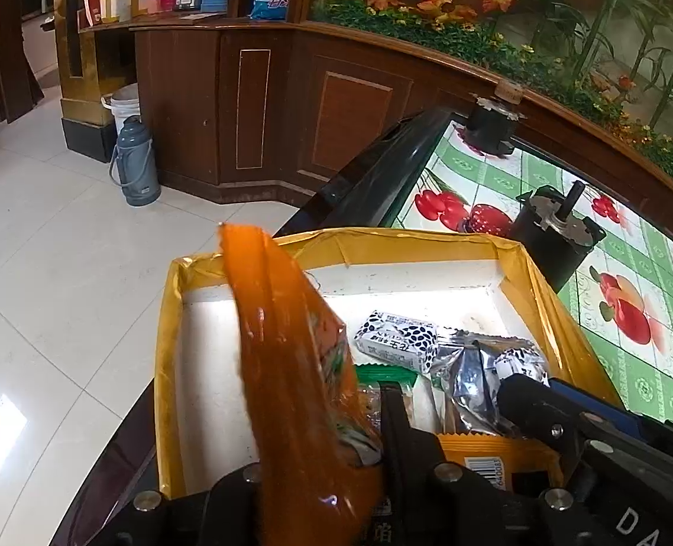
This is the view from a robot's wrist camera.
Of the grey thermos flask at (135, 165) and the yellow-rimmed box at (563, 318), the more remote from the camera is the grey thermos flask.
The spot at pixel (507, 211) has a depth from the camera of 30.9 cm.
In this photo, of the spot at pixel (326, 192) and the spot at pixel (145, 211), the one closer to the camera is the spot at pixel (326, 192).
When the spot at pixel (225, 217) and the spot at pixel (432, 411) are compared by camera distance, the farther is the spot at pixel (225, 217).
